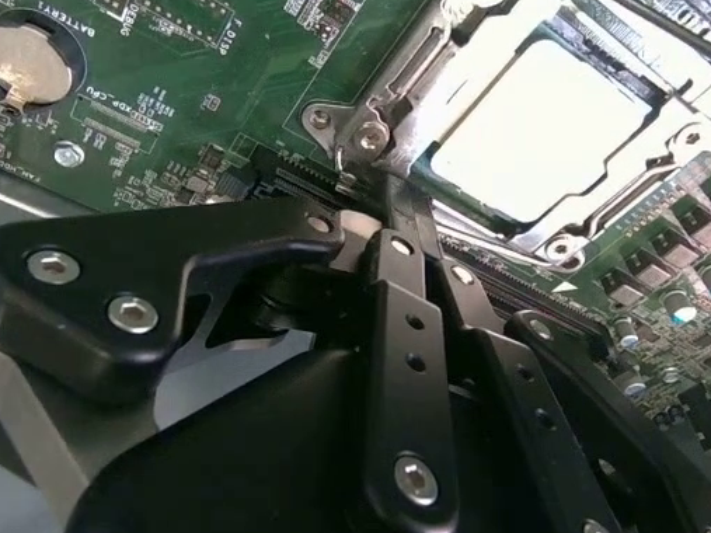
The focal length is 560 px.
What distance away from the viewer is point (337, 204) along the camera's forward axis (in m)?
0.159

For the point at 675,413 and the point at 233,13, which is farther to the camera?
the point at 675,413

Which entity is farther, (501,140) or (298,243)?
(501,140)

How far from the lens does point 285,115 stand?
145mm

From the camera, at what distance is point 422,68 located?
12.9 cm

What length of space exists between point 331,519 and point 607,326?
172mm

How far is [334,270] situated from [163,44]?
7.2 centimetres

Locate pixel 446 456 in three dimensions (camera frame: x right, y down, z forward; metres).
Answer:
(0.011, 0.023, 0.069)

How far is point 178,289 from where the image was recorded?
7.8 cm

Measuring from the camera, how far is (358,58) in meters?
0.134

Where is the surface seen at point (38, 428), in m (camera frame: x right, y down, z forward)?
(-0.038, 0.019, 0.067)

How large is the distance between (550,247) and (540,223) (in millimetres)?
11

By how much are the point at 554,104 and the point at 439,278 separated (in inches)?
2.06

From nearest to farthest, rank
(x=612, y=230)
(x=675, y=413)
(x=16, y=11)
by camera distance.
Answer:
(x=16, y=11) < (x=612, y=230) < (x=675, y=413)

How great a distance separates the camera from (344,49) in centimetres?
13.2

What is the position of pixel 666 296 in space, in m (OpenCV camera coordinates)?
(0.109, 0.010, 0.193)

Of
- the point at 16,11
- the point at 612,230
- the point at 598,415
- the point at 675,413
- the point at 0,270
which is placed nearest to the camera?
the point at 0,270

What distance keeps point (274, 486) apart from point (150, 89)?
111mm

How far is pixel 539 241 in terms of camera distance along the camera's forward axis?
168mm

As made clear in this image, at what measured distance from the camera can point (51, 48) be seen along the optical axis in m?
0.125

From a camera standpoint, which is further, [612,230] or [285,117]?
[612,230]

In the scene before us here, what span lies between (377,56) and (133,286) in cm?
8.7

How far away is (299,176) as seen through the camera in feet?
0.501
